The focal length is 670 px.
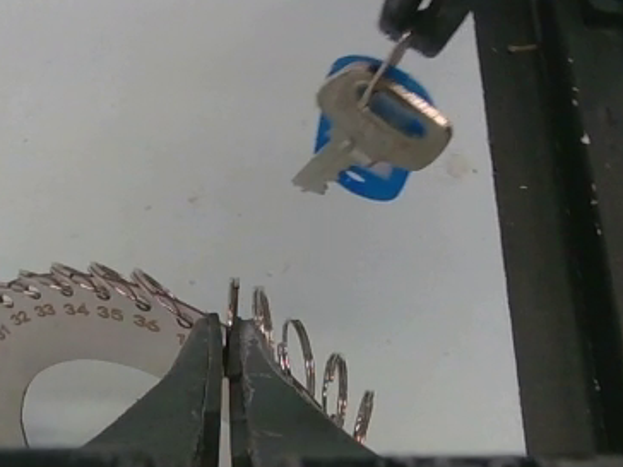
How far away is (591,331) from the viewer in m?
0.293

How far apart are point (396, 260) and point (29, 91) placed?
0.638 feet

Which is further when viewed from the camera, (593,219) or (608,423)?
(593,219)

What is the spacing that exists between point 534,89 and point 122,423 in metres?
0.308

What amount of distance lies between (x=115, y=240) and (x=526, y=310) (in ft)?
0.589

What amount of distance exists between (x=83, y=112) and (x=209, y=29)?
77 millimetres

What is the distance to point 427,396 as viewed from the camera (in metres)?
0.271

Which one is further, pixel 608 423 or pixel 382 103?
pixel 608 423

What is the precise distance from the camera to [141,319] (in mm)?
162

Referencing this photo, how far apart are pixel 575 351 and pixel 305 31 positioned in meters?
0.195

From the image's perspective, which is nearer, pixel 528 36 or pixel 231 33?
pixel 231 33

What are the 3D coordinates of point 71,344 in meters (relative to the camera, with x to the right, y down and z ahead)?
(-0.067, 0.031, 0.180)

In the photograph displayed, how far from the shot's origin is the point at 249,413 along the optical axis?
0.090 m

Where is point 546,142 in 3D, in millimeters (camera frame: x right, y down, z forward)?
(110, -43, 333)

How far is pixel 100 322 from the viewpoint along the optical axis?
0.555 feet

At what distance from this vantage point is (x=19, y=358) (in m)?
0.190

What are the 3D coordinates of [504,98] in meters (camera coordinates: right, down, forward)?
(0.093, -0.066, 0.342)

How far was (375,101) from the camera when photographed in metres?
0.127

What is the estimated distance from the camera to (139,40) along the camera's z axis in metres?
0.334

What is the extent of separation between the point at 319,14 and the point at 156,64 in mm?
87

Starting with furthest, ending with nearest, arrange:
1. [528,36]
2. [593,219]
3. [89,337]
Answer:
[528,36] > [593,219] > [89,337]

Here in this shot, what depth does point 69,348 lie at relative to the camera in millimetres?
181

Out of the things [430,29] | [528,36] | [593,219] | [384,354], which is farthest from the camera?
[528,36]
